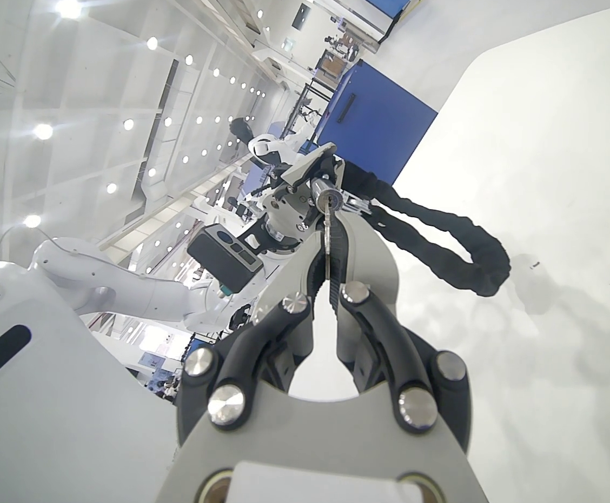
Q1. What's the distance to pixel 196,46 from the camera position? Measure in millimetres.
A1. The depth is 4849 mm.

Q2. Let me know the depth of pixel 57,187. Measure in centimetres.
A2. I'd say 372.9 cm.

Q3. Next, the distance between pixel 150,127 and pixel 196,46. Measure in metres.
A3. Around 1.902 m, point to point.

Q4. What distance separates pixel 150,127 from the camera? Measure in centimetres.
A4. Roughly 485.1 cm from the viewpoint.

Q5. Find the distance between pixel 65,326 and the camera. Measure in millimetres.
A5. About 350 mm.

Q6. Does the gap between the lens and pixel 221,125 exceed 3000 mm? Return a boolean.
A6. true

